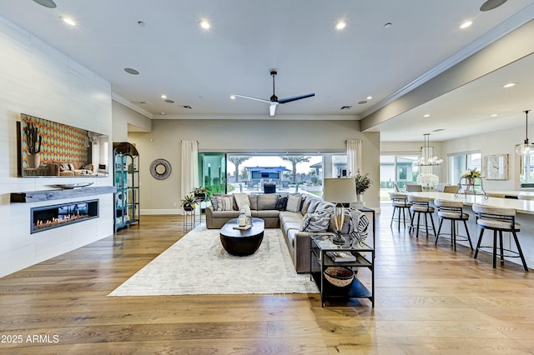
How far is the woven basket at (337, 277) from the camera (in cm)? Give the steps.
Edge pixels: (323, 276), (354, 276)
Actual size ≈ 34.3 cm
Apparent size = 354 - 323 = 31 px
Focal length ≈ 220 px
Depth = focal length × actual size / apparent size = 220 × 34.3 / 31 = 243.4 cm
